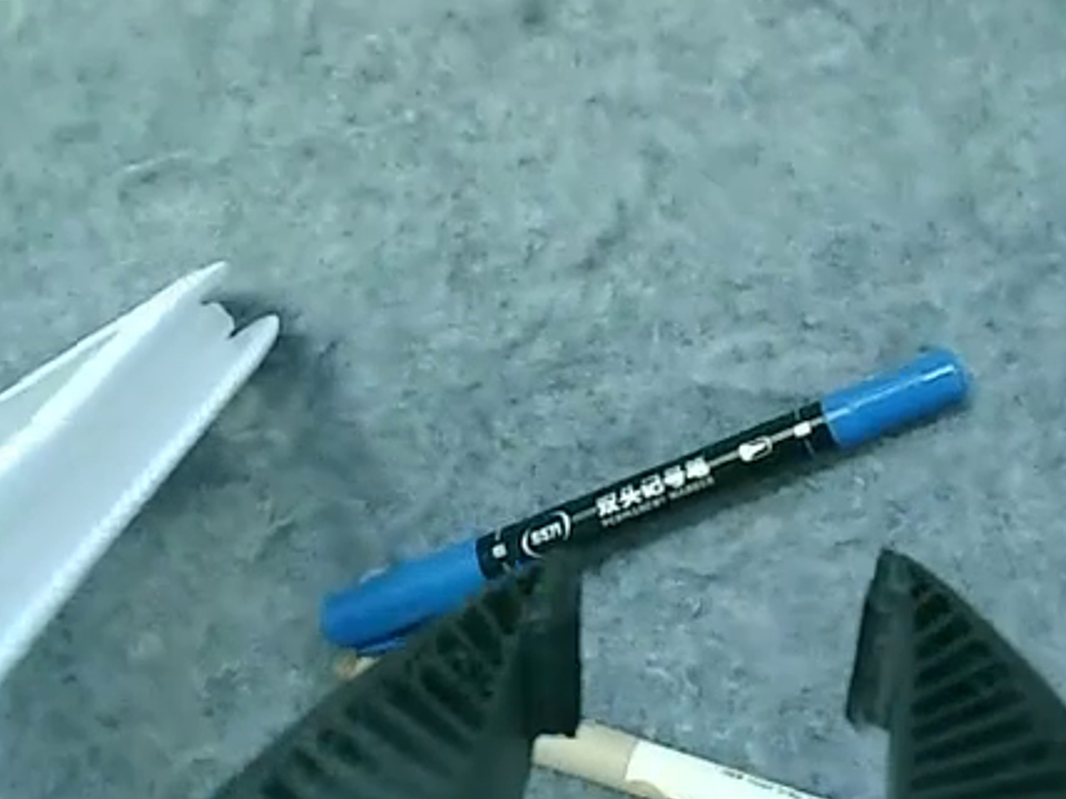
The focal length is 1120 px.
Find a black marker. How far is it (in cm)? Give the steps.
Position in the image: (648, 494)
Opposite edges: (324, 636), (962, 365)
Apparent size = √((962 - 324)² + (636 - 365)²) = 693 px
Real size ≈ 14.1 cm
Depth = focal length × real size / apparent size = 1120 × 14.1 / 693 = 22.8 cm
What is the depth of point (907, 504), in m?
0.21
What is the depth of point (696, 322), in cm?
22.0
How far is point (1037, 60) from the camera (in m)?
0.20
